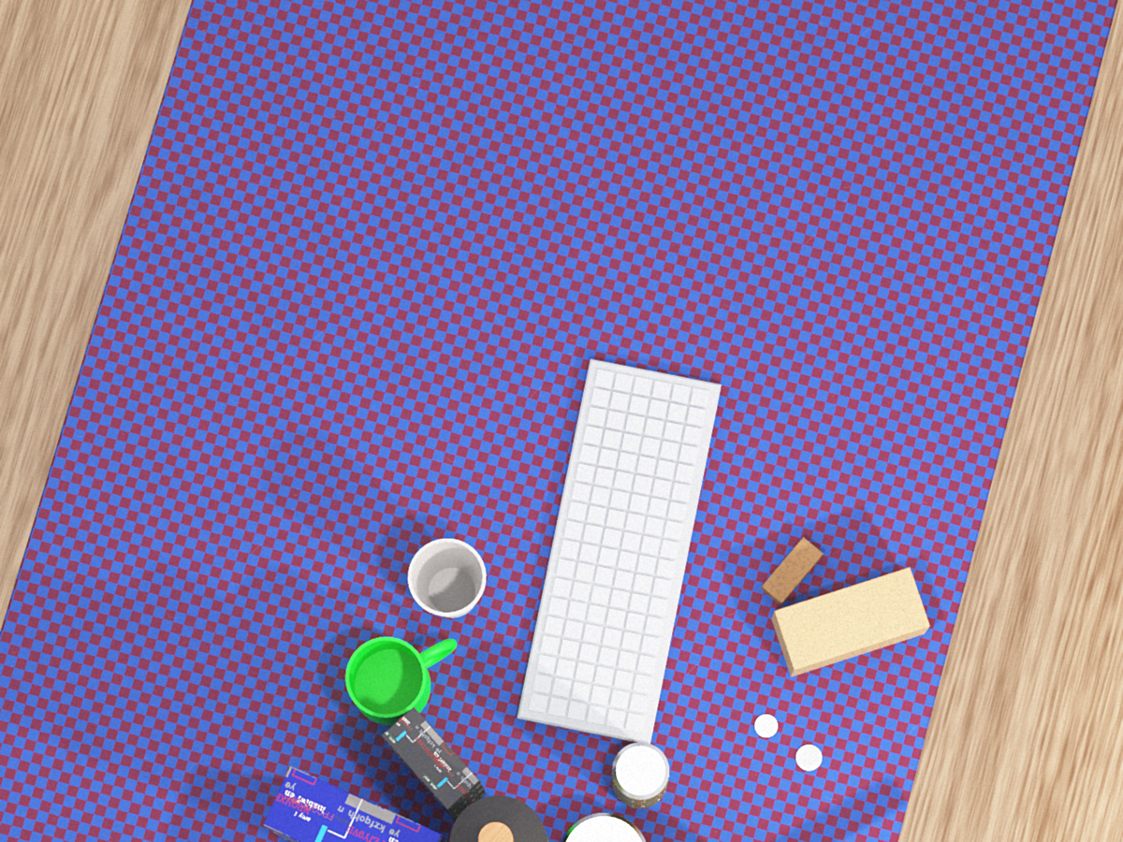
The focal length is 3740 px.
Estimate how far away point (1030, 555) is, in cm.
438.1
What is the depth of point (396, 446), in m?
3.658
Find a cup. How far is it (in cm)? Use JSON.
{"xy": [446, 577], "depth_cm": 363.2}
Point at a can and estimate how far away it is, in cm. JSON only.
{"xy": [640, 775], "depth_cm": 346.7}
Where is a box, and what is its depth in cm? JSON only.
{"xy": [850, 621], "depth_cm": 355.4}
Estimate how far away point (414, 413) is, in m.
3.664
